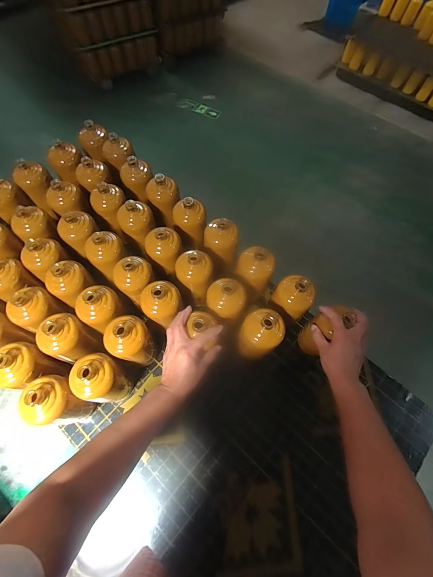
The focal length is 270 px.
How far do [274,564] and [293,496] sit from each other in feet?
0.371

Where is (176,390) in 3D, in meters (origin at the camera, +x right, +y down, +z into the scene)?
(-0.070, 0.178, 0.468)

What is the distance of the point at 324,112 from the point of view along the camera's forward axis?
2.113 meters

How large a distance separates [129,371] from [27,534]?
33.3 cm

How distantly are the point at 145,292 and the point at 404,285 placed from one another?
1.620 m

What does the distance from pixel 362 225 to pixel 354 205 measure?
14.6cm

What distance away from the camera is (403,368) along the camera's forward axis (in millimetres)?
1500

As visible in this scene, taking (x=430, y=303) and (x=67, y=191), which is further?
(x=430, y=303)

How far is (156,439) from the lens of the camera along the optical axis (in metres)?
0.582

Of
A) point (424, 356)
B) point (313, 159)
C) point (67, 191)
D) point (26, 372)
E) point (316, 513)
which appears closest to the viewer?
point (26, 372)

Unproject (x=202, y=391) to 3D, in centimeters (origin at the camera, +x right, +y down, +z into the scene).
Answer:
(-3.2, 23.8, 62.3)

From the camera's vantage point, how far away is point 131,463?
1.320 feet

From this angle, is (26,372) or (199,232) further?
(199,232)

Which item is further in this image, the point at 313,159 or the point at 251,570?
the point at 313,159

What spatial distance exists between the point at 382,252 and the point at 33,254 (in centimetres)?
160.8

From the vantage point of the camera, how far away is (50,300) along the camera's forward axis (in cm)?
55.0

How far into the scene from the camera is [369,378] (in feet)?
2.110

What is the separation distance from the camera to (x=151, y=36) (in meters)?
2.056

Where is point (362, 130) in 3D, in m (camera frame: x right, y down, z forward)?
(1.133, -1.230, 2.105)

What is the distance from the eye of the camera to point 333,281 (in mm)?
1646

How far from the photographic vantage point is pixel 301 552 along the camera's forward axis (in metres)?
0.506

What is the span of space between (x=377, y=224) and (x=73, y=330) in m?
1.692

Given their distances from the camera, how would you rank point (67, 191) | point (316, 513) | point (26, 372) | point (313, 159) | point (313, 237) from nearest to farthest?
point (26, 372)
point (316, 513)
point (67, 191)
point (313, 237)
point (313, 159)
